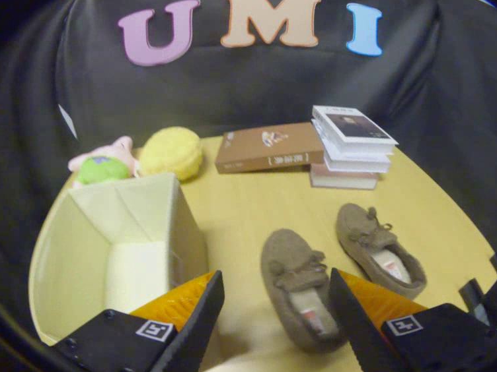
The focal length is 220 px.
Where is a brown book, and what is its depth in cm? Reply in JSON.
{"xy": [271, 146], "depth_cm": 54.1}
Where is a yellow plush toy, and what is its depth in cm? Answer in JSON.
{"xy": [171, 152], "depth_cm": 44.5}
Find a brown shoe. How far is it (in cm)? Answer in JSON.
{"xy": [392, 268], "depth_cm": 27.7}
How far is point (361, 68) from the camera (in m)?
0.708
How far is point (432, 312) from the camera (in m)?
0.062
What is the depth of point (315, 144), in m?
0.527
